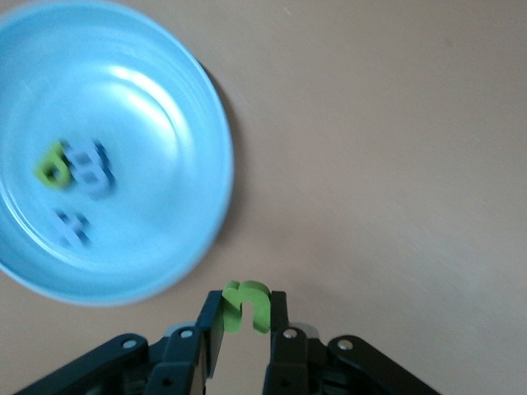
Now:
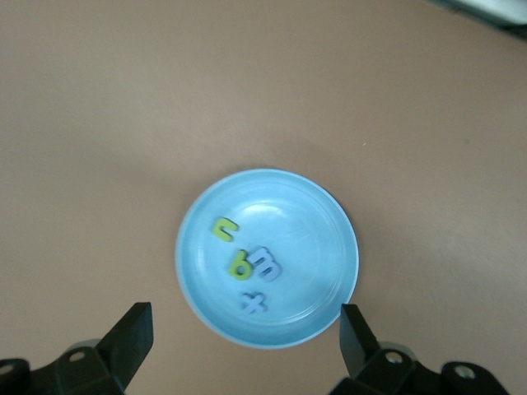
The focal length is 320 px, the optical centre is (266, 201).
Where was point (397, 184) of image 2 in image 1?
[325, 90]
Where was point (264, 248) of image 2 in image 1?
[95, 144]
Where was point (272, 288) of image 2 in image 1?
[99, 212]
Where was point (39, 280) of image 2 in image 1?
out of view
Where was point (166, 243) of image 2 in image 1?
out of view
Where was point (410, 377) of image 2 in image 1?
on the gripper
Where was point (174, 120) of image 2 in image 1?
out of view
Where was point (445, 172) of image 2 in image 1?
[405, 87]
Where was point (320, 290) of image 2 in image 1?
[168, 229]
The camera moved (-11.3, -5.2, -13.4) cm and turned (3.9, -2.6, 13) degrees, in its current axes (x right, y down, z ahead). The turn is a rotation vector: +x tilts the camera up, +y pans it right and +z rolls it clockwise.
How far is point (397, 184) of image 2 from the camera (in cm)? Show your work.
In image 1: (325, 90)
Lens distortion: small
Corrected for the turn = (325, 90) rotated by (-3.9, 2.6, -13) degrees = (315, 101)
Shift in y = 101 - 184 = -83 px
Pixels from centre = 101 - 201 = -100 px
Depth = (focal length * move down - pixels from centre * move ahead) / shift = (320 * (-5.2) - (-100) * (-13.4)) / (-83) = (-1664 - 1340) / (-83) = -3004 / (-83) = 36.2 cm
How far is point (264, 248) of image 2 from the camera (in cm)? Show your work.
In image 1: (95, 144)
Lens distortion: small
Corrected for the turn = (95, 144) rotated by (-3.9, 2.6, -13) degrees = (108, 204)
Shift in x = 108 - 264 = -156 px
Pixels from centre = 108 - 266 = -158 px
Depth = (focal length * move right - pixels from centre * move ahead) / shift = (320 * (-11.3) - (-158) * (-13.4)) / (-156) = (-3616 - 2117.2) / (-156) = -5733.2 / (-156) = 36.8 cm
